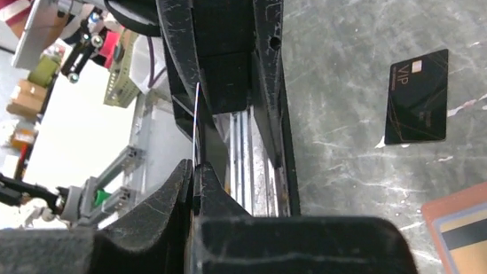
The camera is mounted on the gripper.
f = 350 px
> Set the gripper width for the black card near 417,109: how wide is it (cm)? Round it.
5cm
